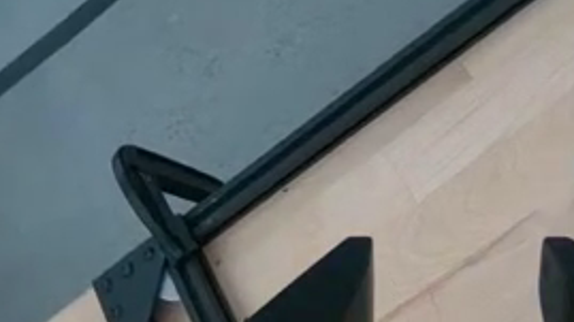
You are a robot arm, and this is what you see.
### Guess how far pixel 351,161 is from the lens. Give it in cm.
46.7

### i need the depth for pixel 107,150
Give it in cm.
178.3

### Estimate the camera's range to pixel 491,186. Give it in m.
0.417

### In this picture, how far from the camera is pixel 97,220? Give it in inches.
68.7

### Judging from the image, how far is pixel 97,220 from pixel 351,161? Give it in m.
1.374

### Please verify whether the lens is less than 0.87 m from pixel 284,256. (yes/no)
Yes.

